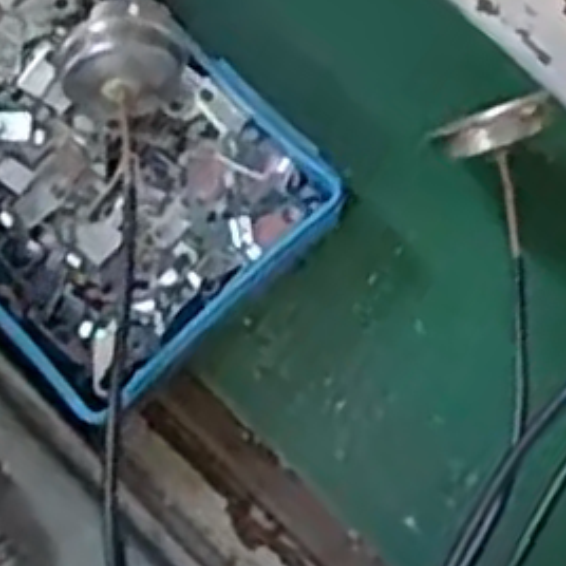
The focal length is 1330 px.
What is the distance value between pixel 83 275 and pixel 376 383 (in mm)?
68

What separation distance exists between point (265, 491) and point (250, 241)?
0.178 ft

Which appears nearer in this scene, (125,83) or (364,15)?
(125,83)

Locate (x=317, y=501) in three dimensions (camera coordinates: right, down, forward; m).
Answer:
(0.007, 0.047, 0.294)

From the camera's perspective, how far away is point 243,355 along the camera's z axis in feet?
0.965

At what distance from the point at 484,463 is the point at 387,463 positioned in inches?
0.82

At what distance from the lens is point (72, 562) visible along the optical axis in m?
0.260

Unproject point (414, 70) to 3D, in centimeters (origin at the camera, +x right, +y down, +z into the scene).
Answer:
(3.0, -4.8, 30.0)

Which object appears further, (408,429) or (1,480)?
(408,429)

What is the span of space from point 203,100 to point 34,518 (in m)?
0.093

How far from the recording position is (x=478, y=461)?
29.2 cm

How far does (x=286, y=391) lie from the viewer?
0.294 metres

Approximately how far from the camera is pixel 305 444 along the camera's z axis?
0.294m

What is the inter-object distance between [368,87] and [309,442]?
0.263 ft

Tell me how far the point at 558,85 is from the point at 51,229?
0.117 meters

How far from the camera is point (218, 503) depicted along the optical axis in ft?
0.952

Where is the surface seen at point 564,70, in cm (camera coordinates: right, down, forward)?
(6.3, -4.8, 29.7)

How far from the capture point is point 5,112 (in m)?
0.288

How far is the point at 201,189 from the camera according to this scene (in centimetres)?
28.5

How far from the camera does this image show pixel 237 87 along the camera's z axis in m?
0.279
